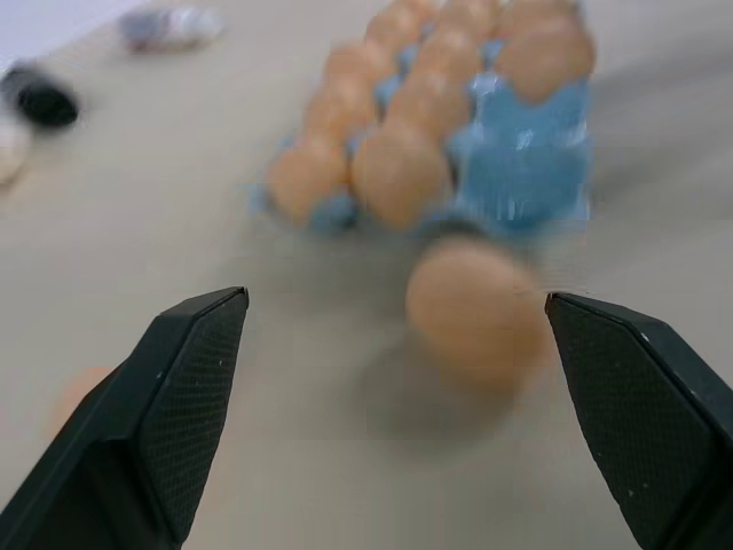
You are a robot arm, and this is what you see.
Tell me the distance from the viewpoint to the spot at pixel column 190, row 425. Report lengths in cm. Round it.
7 cm

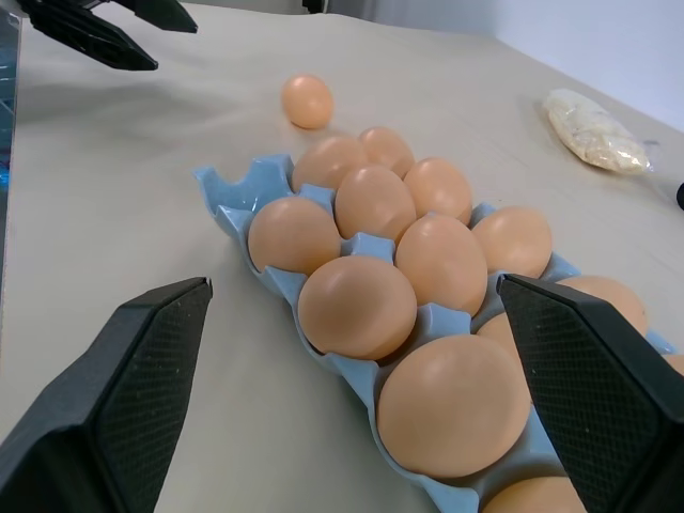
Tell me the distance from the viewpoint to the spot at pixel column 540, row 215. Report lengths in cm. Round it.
22 cm

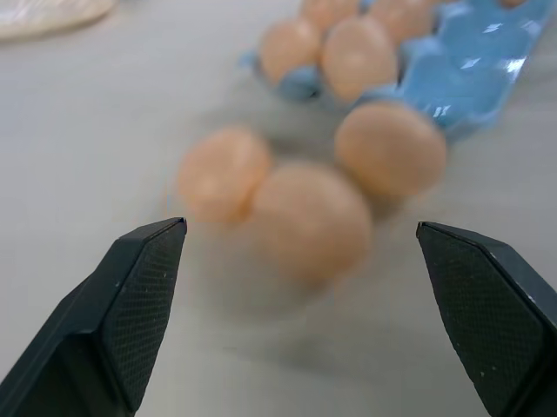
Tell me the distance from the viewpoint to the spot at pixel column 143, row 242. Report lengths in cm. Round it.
7 cm

